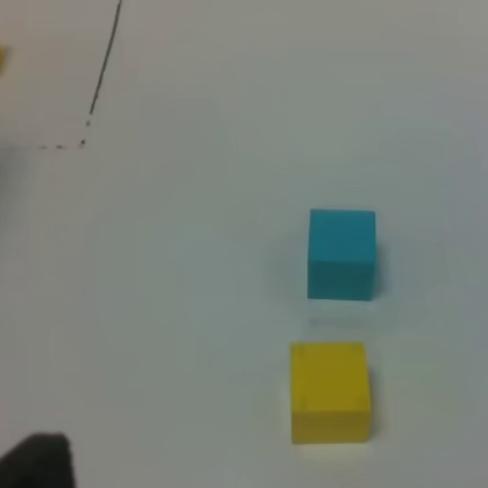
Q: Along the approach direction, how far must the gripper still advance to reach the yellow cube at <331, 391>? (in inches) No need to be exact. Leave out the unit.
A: 8
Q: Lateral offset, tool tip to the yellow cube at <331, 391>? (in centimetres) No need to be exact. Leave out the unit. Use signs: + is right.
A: 2
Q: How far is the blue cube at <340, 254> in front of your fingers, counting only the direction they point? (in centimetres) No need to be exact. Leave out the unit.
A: 28
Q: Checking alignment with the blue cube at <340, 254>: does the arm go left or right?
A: right
